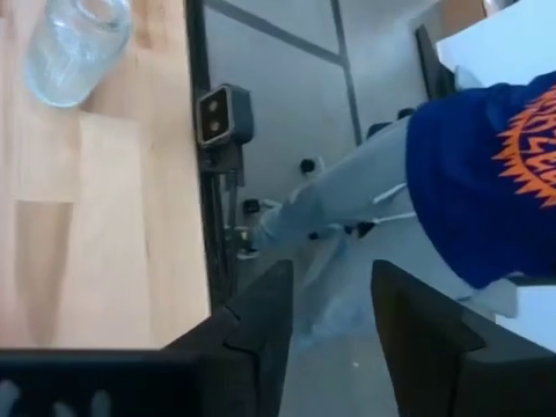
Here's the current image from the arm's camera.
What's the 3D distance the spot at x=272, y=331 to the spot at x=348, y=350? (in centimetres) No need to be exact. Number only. 175
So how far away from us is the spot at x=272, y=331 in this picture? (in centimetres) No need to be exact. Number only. 7
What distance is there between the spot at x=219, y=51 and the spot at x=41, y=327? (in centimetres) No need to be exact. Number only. 148
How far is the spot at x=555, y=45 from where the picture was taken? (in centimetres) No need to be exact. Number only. 205
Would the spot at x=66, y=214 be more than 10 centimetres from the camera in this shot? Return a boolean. true
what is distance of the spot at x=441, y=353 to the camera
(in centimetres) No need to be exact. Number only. 6
